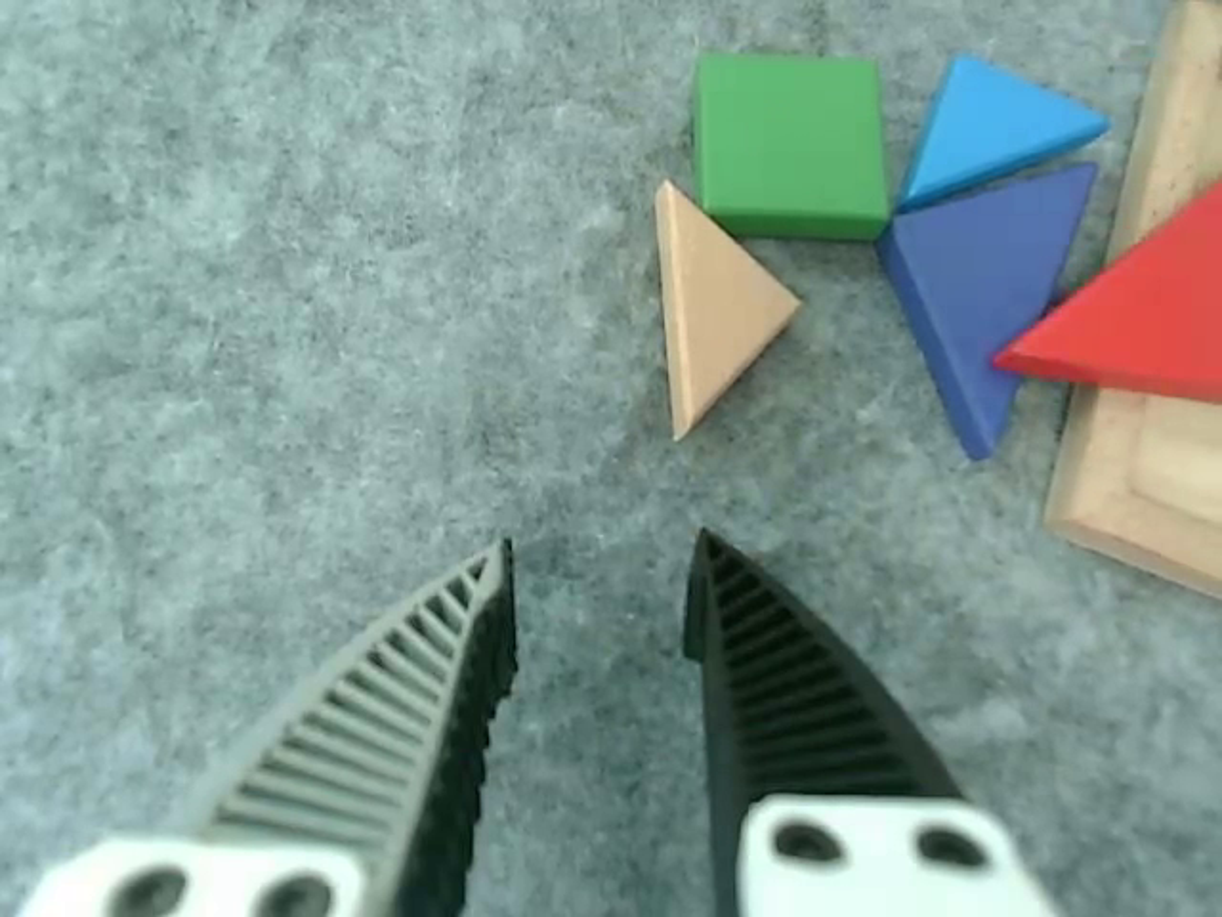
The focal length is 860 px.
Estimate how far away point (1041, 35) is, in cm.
18.7
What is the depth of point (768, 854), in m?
0.073
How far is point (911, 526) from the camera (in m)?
0.158
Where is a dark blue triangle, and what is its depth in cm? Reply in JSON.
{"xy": [984, 279], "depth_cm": 16.1}
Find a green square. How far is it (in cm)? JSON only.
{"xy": [787, 144], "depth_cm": 16.2}
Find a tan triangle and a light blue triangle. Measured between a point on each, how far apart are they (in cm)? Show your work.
Tan triangle: pixel (711, 306), depth ≈ 15.3 cm
Light blue triangle: pixel (991, 125), depth ≈ 16.8 cm
Offset across the image ≈ 6.8 cm
Depth offset = 16.8 - 15.3 = 1.5 cm
Straight-line distance = sqrt(offset across the image^2 + depth offset^2) = sqrt(6.8^2 + 1.5^2) = 7.0 cm
